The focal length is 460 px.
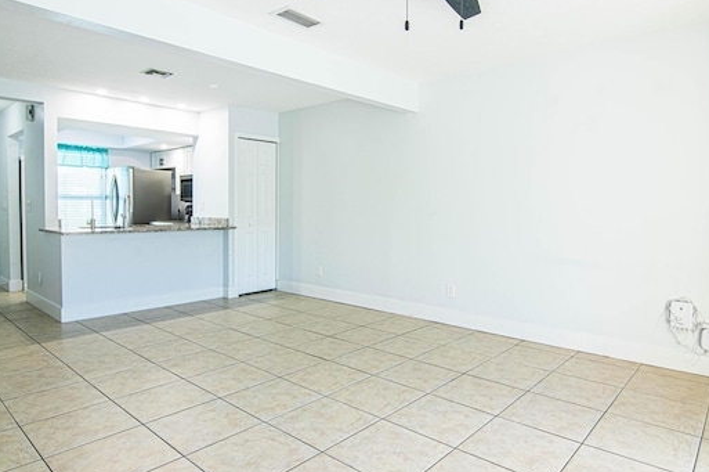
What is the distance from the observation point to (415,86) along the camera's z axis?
191 inches

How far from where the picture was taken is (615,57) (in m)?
3.57

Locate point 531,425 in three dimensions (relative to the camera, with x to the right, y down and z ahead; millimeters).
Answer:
(1006, 1071, 2605)

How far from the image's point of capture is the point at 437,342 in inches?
164

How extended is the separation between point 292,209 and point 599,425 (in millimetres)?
4667

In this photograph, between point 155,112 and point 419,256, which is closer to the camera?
point 419,256

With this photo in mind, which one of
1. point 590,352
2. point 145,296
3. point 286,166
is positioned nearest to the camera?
point 590,352

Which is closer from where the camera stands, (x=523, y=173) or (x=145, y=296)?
(x=523, y=173)

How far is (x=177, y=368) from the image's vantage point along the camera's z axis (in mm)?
3510

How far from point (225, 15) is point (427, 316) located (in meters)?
3.43

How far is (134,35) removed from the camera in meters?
2.82

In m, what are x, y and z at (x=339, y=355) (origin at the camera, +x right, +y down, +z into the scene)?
(-0.12, 0.98, 3.83)

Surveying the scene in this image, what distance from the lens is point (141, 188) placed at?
7272mm

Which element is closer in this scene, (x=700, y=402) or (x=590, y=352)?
(x=700, y=402)

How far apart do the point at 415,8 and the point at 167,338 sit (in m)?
3.48

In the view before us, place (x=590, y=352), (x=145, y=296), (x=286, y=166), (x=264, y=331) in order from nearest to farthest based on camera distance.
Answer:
1. (x=590, y=352)
2. (x=264, y=331)
3. (x=145, y=296)
4. (x=286, y=166)

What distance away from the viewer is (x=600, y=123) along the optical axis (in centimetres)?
369

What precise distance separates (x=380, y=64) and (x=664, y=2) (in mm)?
2269

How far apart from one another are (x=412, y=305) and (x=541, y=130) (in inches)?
89.1

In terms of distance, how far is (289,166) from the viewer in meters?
6.42

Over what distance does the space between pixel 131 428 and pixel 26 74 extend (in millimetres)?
3915

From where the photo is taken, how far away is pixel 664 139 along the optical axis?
3.38 m

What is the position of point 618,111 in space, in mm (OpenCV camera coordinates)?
(2133, -1006, 3587)
